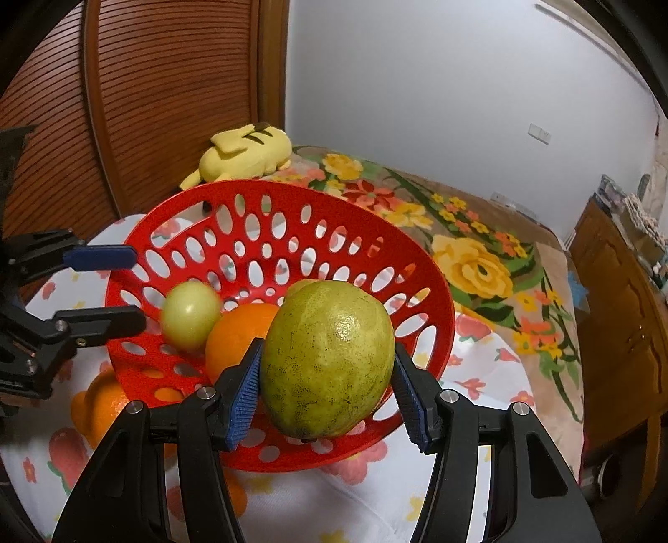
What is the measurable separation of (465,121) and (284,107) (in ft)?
4.688

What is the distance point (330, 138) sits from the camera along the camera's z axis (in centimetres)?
190.2

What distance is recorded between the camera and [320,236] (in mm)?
257

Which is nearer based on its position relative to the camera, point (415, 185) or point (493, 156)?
point (415, 185)

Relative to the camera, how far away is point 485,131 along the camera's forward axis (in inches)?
50.61

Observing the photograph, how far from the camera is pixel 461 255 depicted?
0.766 m

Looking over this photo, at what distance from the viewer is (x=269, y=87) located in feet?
4.941

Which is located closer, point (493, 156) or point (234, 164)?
point (234, 164)

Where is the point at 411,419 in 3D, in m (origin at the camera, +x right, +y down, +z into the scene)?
(0.029, 0.048, 0.074)

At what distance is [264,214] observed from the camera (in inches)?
9.90

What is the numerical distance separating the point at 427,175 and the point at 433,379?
196.9 cm

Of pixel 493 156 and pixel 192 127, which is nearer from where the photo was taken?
pixel 192 127

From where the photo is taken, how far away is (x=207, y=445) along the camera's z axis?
5.2cm

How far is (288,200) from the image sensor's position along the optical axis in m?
0.246

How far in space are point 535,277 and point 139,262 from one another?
1.060 meters

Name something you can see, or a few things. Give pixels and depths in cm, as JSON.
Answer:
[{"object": "large speckled green guava", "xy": [330, 359], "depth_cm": 8.0}]

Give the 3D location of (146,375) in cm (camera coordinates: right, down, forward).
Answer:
(-11.5, 6.3, 12.5)

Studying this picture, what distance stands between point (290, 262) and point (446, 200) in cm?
96.2
